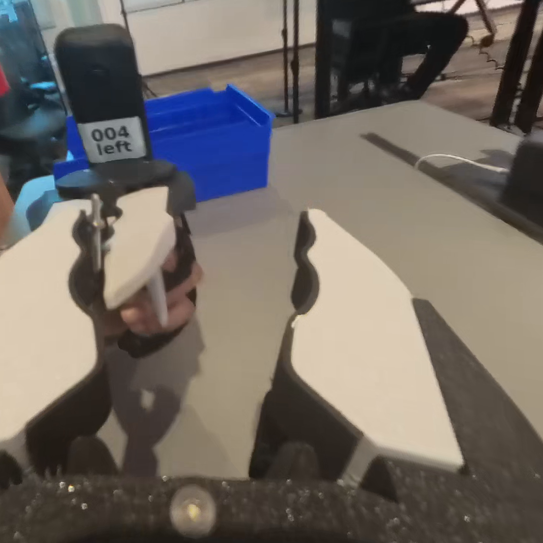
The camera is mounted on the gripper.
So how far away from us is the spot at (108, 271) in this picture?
The spot at (108, 271) sits about 140 millimeters away.
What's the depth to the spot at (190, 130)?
Looks like 655 millimeters.
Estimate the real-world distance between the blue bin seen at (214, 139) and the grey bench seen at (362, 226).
Looks like 206 millimeters.
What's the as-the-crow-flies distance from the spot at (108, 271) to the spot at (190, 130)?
Looks like 577 millimeters.
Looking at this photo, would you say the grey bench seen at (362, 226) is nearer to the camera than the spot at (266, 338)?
No.
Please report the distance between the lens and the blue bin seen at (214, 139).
That's 479 millimeters.
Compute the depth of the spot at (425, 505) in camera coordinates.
About 62 millimeters.
